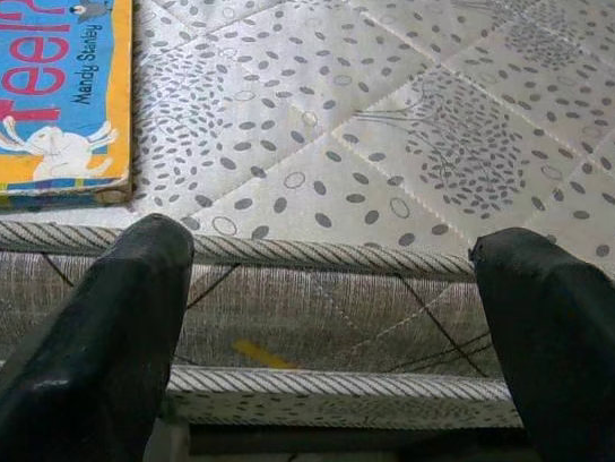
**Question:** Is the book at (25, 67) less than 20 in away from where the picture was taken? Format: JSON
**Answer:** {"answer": true}

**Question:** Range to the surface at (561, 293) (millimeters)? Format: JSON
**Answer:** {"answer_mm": 71}

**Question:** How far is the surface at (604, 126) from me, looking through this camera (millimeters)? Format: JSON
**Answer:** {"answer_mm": 270}

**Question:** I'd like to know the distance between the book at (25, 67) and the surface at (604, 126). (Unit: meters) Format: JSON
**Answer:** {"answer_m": 0.314}

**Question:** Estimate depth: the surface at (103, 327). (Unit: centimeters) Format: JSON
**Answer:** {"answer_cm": 6.1}

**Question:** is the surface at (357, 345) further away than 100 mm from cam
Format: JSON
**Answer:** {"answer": true}

